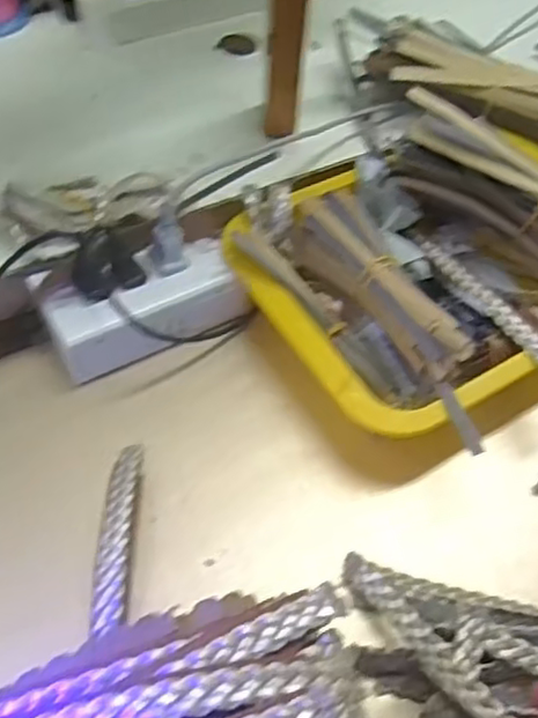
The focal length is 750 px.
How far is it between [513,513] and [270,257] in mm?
214

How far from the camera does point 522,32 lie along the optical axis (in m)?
0.640

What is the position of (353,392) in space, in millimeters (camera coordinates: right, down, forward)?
(48, 19, 419)

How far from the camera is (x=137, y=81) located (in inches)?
23.58

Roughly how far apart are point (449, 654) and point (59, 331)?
28.1cm

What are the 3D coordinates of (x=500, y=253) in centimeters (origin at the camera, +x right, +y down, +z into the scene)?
(16.4, -7.4, 52.4)

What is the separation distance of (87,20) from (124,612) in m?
0.484

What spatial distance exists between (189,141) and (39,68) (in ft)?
0.455

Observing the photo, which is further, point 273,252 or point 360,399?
point 273,252

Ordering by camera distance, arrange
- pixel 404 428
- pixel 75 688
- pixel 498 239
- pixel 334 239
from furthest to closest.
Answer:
pixel 498 239 → pixel 334 239 → pixel 404 428 → pixel 75 688

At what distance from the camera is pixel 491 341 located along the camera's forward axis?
0.449 metres

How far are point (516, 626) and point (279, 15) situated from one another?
390mm

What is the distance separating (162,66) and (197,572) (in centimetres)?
41.3

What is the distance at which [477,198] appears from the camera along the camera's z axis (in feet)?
1.626

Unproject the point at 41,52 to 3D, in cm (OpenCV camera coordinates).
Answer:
(-18.4, -24.8, 61.7)

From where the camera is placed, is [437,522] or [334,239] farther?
[334,239]

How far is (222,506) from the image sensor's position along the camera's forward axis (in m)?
0.425

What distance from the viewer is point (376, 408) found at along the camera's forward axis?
41.2cm

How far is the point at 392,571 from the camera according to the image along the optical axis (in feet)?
1.297

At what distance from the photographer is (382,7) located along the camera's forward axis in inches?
26.03

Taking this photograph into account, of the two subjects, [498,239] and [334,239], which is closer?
[334,239]

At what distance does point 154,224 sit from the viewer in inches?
18.23

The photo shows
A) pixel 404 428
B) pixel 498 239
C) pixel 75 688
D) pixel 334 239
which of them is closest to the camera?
pixel 75 688
